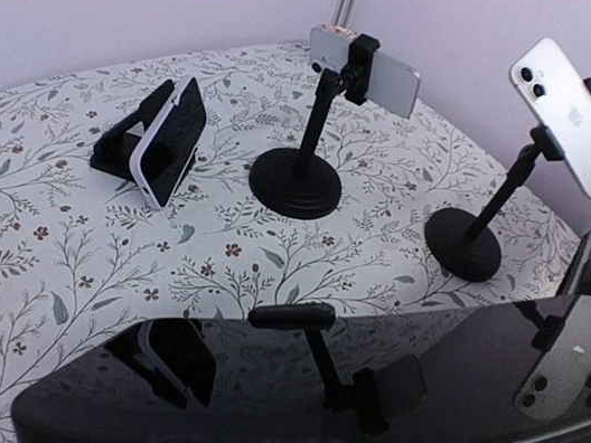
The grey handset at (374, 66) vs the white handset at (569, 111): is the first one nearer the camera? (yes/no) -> No.
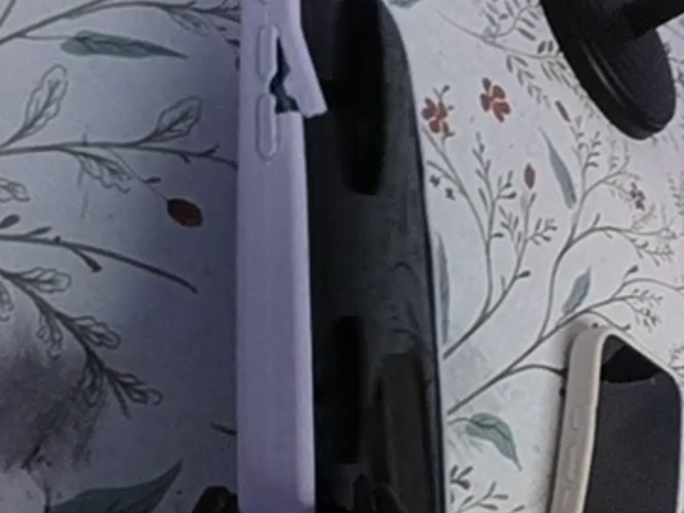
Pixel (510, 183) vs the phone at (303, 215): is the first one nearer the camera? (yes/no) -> No.
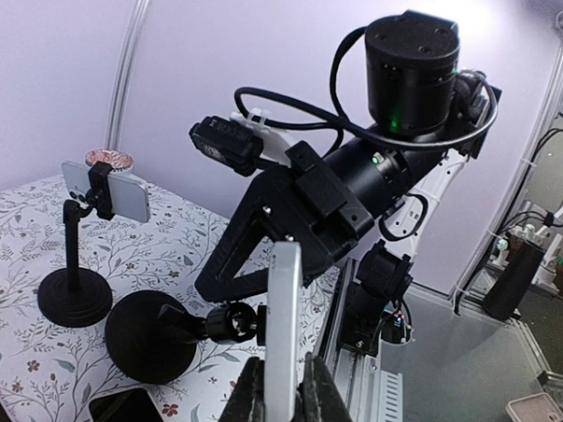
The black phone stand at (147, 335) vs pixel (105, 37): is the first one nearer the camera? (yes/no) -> Yes.
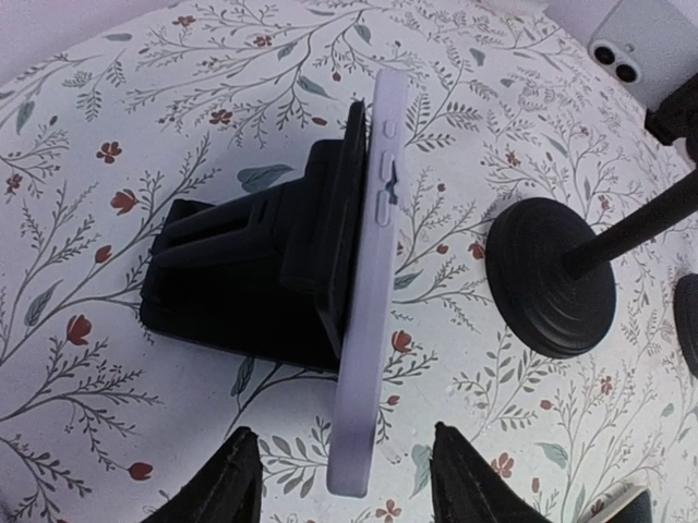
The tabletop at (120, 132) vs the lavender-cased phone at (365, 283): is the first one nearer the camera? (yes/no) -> No.
